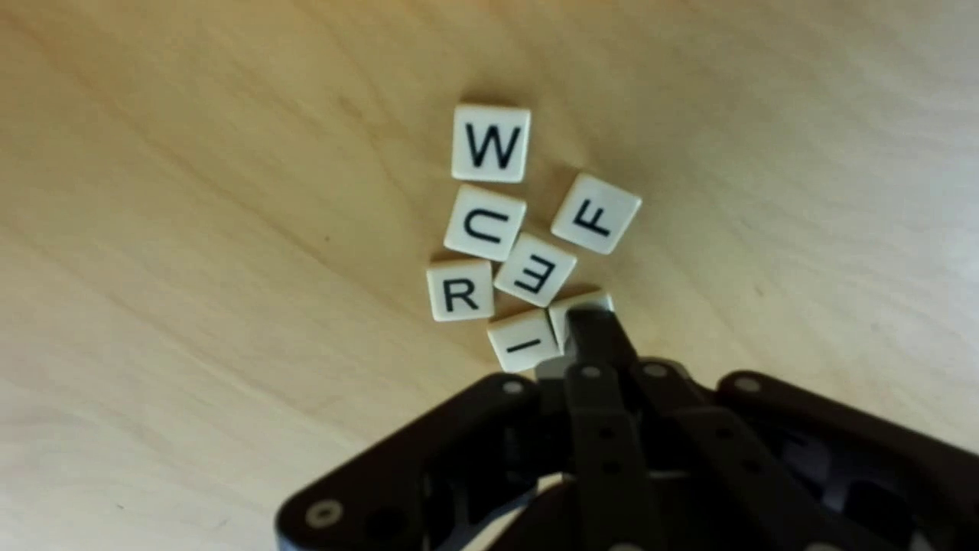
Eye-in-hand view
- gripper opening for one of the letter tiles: 19 mm
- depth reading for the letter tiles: 151 mm
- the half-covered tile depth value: 169 mm
